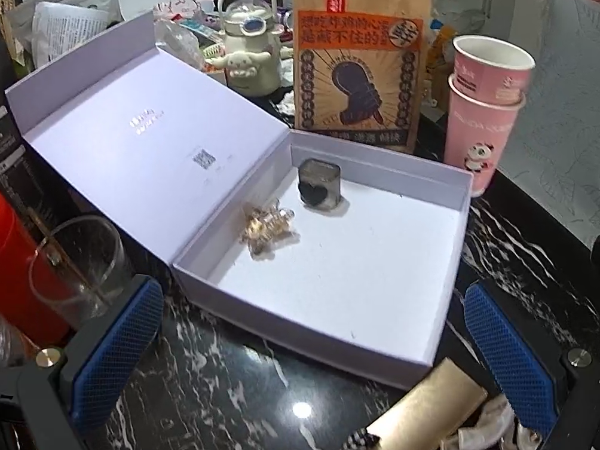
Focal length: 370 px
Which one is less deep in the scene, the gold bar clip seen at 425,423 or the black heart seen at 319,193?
the gold bar clip

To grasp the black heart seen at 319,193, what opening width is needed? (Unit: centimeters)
roughly 5 cm

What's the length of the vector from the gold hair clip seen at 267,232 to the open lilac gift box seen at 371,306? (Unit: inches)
roughly 5 in

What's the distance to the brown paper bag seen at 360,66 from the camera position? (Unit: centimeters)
roughly 40 cm

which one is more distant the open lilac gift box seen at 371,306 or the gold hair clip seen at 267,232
the gold hair clip

